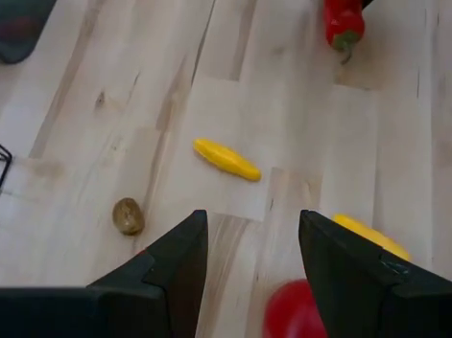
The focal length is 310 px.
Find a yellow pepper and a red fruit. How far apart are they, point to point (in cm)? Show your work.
Yellow pepper: at (228, 161), depth ≈ 25.7 cm
Red fruit: at (293, 320), depth ≈ 18.6 cm
Gap across the image ≈ 10.4 cm
Depth gap = 25.7 - 18.6 = 7.1 cm
Distance = √(gap across the image² + depth gap²) = √(10.4² + 7.1²) = 12.6 cm
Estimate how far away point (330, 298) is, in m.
0.081
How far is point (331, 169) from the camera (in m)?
0.265
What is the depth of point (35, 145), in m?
0.285
